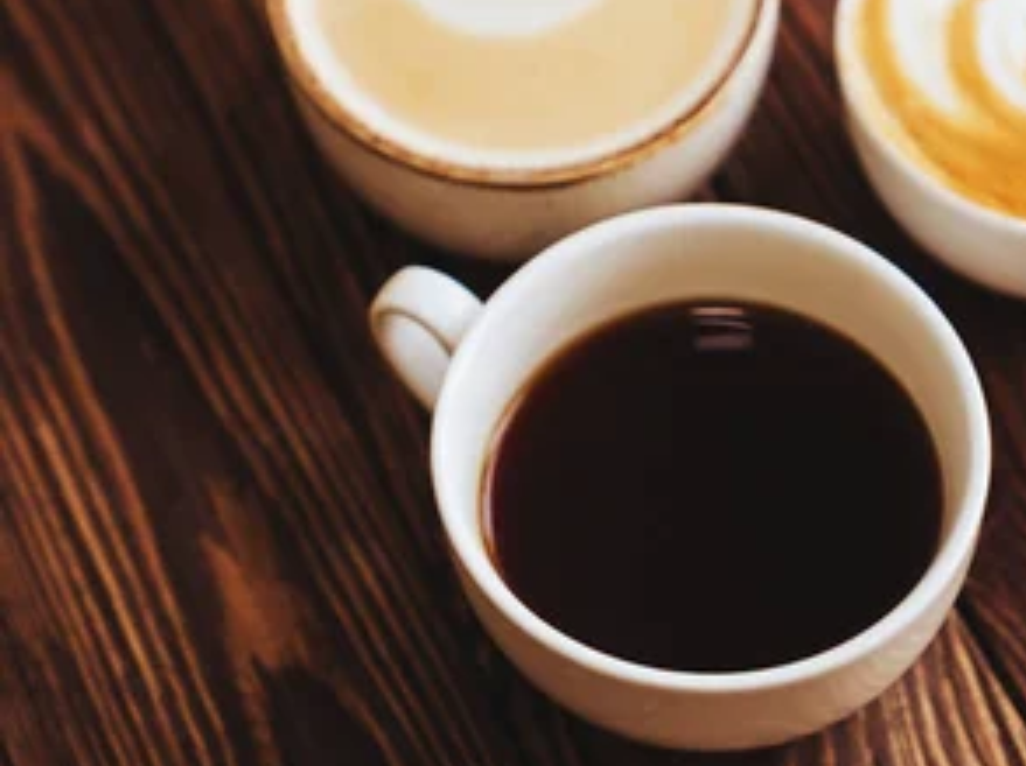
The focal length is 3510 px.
How wide does the white ceramic cup at (646, 278) measure? Answer in a sentence.
Answer: The true width of the white ceramic cup at (646, 278) is 9.2 cm.
how far is it the cup rim at (768, 673) to the white ceramic cup at (646, 278)
Answer in a sentence.
Answer: The direct distance between the cup rim at (768, 673) and the white ceramic cup at (646, 278) works out to 8.7 cm.
Is the white cup with black coffee at (702, 466)'s width under 20 cm?
Answer: yes
Give me the width of the cup rim at (768, 673), please. Answer in a sentence.
Answer: For the cup rim at (768, 673), the width is 9.0 cm.
